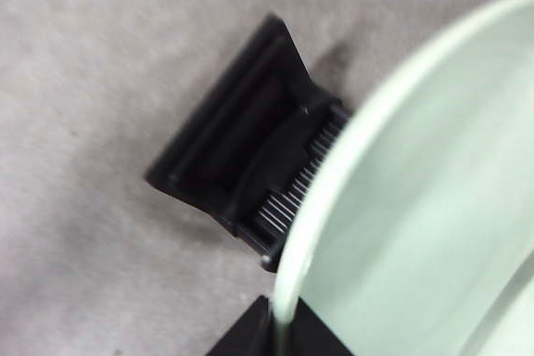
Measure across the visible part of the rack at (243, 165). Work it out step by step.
Physical size ≈ 10.5 cm
Edges: (213, 218), (313, 81)
Apparent size = sqrt((313 - 213)^2 + (218 - 81)^2) = 170 px
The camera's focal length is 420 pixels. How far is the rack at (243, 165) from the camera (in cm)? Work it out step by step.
Distance from the camera = focal length * physical size / apparent size = 420 * 10.5 / 170 = 25.9 cm
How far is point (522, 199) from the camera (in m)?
0.184
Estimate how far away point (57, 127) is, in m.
0.351
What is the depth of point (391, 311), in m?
0.166
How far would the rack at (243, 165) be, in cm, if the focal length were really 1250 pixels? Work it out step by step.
Distance from the camera = focal length * physical size / apparent size = 1250 * 10.5 / 170 = 77.2 cm
